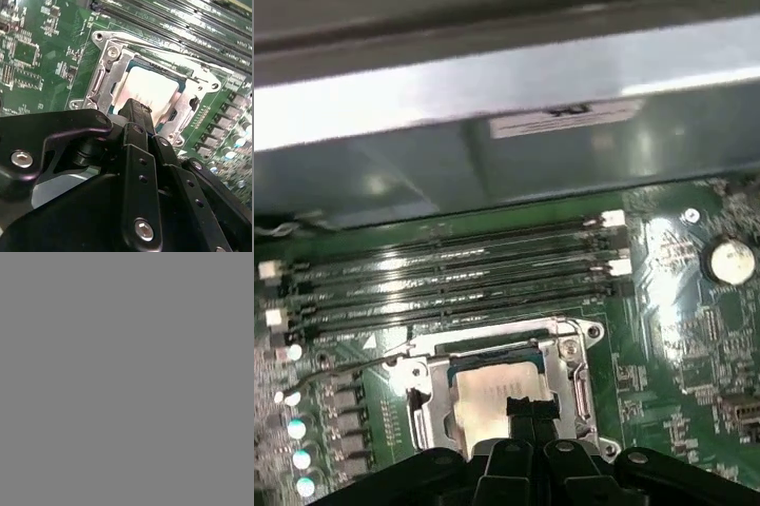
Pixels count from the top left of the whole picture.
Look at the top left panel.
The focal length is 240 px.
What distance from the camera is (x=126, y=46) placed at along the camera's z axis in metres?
0.166

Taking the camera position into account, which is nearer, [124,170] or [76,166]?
[124,170]

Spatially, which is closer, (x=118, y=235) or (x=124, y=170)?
(x=118, y=235)

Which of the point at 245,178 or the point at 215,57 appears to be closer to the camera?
the point at 215,57

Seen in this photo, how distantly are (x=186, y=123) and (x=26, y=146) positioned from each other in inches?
5.40

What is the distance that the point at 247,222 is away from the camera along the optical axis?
0.306 feet

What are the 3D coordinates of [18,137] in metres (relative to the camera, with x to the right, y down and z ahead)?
(-0.035, 0.004, 0.076)

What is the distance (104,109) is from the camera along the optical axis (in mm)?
186

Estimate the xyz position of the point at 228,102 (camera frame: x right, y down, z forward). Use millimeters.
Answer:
(82, -19, 191)

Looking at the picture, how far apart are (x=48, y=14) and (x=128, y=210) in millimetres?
143

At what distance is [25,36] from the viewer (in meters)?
0.163

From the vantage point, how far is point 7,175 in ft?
0.206

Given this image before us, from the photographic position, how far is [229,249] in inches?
2.77

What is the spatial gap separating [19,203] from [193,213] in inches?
2.14

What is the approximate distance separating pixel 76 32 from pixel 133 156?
0.362ft

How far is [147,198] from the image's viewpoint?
7.5 centimetres

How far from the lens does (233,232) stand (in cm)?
9.6
